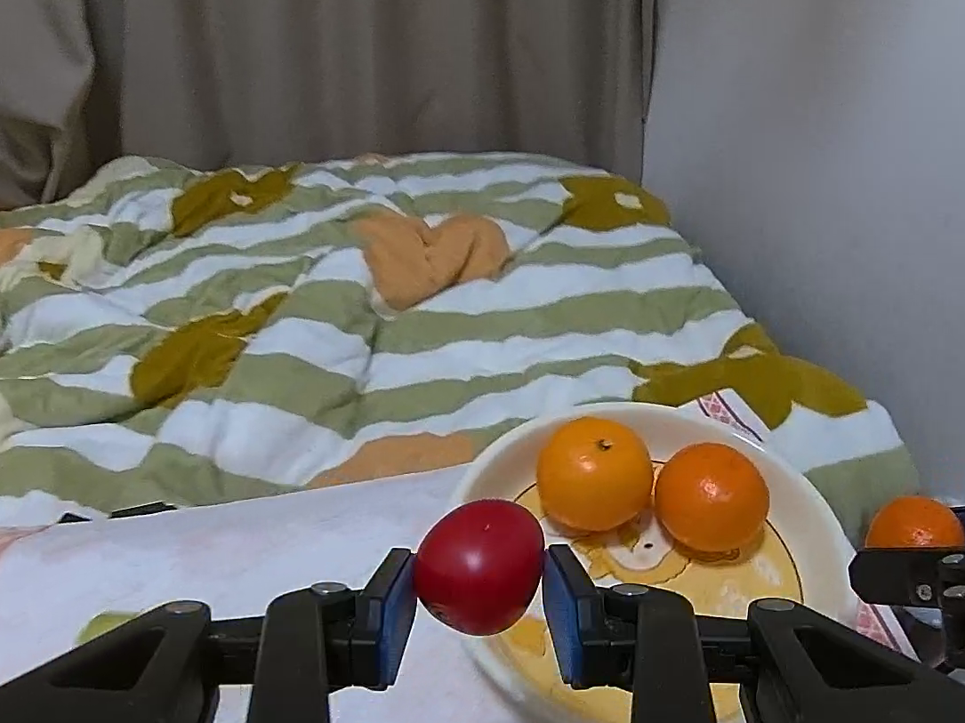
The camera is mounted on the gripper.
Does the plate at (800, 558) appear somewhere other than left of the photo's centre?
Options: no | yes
yes

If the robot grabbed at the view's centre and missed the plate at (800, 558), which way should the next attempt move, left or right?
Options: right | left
right

